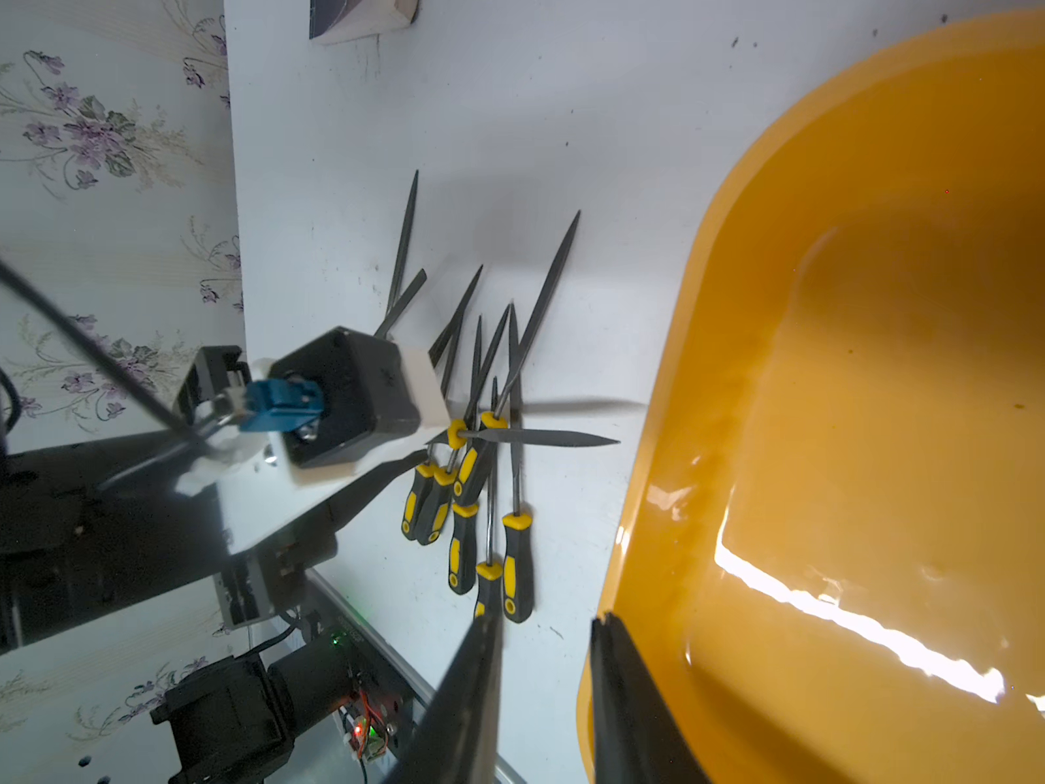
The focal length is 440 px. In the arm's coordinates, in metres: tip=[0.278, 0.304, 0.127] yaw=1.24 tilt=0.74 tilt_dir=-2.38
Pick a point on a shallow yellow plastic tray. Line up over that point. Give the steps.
Shallow yellow plastic tray: pixel (884, 586)
Spot straight below the gripper: (703, 498)
Error right in the image ≈ 0.058 m
Error up in the image ≈ -0.021 m
Image right, in the arm's axes = (cos(yaw), sin(yaw)) = (cos(1.24), sin(1.24)) = (0.325, 0.946)
Image up, in the arm's axes = (-sin(yaw), cos(yaw)) = (-0.946, 0.325)
Move = error right · image right + error up · image up = 0.058 · (0.325, 0.946) + (-0.021) · (-0.946, 0.325) = (0.039, 0.048) m
New position = tip + move = (0.278, 0.304) + (0.039, 0.048) = (0.317, 0.352) m
Length of the move = √(0.039² + 0.048²) = 0.062 m
Lined up before the move (within 0.02 m)? 0.062 ≥ 0.02, so no
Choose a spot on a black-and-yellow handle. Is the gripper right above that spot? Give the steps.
Black-and-yellow handle: pixel (518, 562)
Spot straight below the gripper: (703, 498)
Error right in the image ≈ -0.108 m
Error up in the image ≈ -0.068 m
Image right, in the arm's axes = (cos(yaw), sin(yaw)) = (cos(1.24), sin(1.24)) = (0.325, 0.946)
Image up, in the arm's axes = (-sin(yaw), cos(yaw)) = (-0.946, 0.325)
Move = error right · image right + error up · image up = -0.108 · (0.325, 0.946) + (-0.068) · (-0.946, 0.325) = (0.029, -0.124) m
New position = tip + move = (0.278, 0.304) + (0.029, -0.124) = (0.307, 0.180) m
Length of the move = √(0.029² + (-0.124)²) = 0.127 m
Lined up (within 0.02 m)? 0.127 ≥ 0.02, so no
